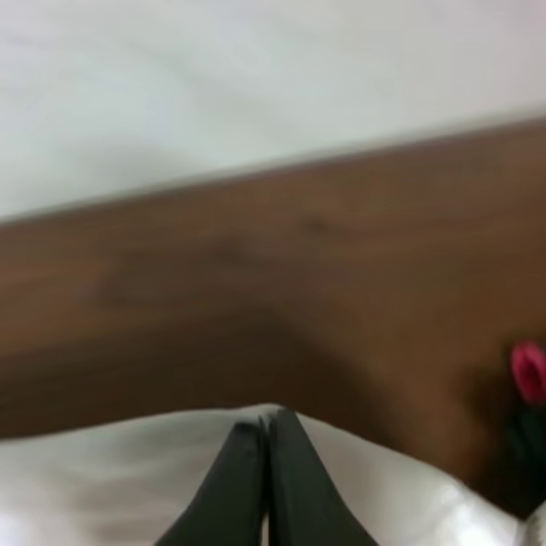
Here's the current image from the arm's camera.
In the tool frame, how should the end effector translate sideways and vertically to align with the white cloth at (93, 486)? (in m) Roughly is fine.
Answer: 0.08 m to the left, 0.11 m down.
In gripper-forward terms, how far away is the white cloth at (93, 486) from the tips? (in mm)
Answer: 92 mm.
